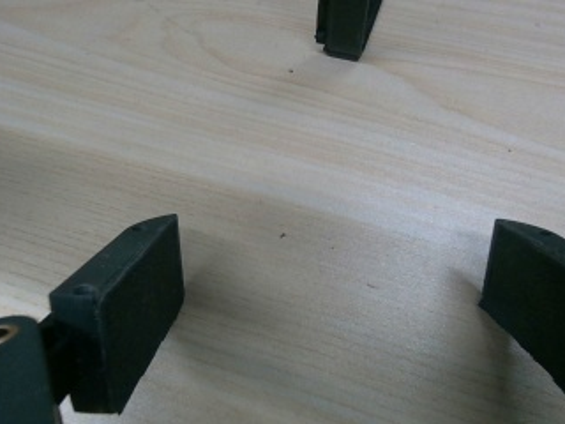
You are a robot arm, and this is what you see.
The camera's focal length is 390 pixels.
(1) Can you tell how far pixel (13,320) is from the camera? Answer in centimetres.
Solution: 5.9
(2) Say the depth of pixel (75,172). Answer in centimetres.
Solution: 12.5
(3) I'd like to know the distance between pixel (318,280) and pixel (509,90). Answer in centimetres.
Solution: 10.1
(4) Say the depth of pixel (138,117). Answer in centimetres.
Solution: 13.5
